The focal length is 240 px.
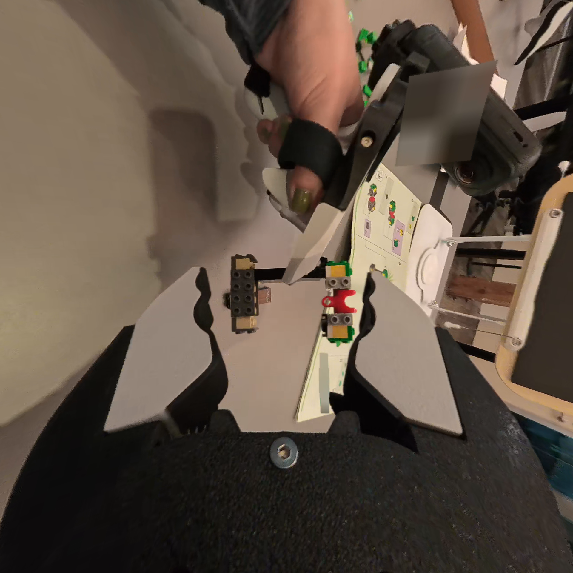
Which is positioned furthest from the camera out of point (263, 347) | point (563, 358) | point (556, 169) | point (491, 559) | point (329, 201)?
point (556, 169)

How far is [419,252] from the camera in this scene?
0.46 metres

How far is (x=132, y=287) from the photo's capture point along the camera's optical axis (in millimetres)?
193

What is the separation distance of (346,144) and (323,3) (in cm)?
6.2

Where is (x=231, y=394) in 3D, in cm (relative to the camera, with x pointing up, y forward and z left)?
(-12.1, 26.9, 6.1)

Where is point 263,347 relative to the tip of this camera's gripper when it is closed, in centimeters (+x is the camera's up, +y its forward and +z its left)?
(-8.2, 14.0, 2.7)

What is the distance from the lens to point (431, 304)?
49.0 centimetres

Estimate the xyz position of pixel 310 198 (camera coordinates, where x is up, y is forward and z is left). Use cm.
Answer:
(5.3, 14.4, -1.4)

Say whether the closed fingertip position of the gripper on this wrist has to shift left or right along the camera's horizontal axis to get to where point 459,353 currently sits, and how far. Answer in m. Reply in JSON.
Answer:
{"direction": "right", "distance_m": 0.055}

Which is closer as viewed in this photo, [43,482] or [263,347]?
[43,482]

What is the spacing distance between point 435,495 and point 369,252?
332 millimetres

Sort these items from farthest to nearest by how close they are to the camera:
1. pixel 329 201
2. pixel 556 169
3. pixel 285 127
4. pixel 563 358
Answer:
pixel 556 169 > pixel 563 358 > pixel 285 127 > pixel 329 201

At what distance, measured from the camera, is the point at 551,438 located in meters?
2.79

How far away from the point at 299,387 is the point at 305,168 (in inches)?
11.27

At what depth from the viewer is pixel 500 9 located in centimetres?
42.3

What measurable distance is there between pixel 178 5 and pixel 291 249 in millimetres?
213

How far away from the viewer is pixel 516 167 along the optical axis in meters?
0.14

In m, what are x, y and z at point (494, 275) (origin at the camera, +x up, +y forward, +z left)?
(0.136, 3.095, -2.683)

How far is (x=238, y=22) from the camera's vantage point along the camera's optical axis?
130 mm

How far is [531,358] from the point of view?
344mm

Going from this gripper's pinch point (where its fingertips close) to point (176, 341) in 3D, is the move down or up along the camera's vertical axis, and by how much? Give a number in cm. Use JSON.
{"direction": "down", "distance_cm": 2.8}

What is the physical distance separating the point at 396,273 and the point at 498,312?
141.25 inches

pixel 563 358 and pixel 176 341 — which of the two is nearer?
pixel 176 341

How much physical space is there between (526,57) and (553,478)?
427.7 cm

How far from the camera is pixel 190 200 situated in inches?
8.16

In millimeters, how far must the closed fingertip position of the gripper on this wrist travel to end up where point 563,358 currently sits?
433
